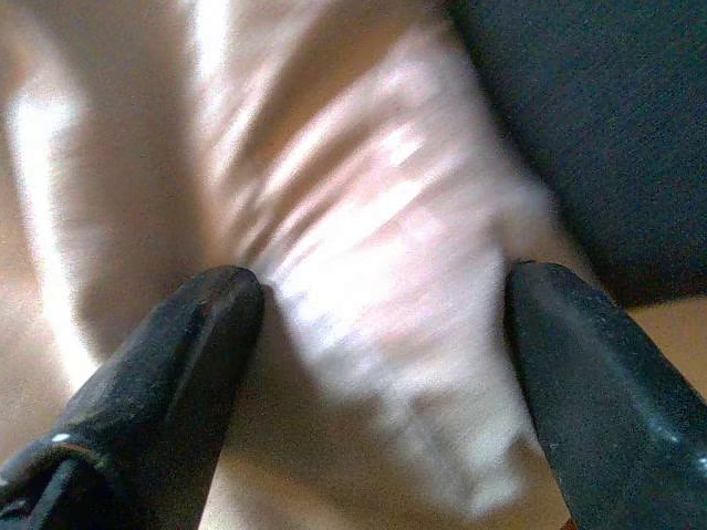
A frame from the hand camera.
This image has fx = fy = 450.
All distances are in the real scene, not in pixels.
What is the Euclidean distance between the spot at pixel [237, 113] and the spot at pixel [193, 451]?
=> 66mm.
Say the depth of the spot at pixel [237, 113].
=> 93mm.
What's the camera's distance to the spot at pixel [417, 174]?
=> 90mm.
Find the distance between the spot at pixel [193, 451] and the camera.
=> 67mm.
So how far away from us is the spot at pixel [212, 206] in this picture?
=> 97mm.
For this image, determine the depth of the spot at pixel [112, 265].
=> 88mm.
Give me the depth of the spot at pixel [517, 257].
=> 91mm.
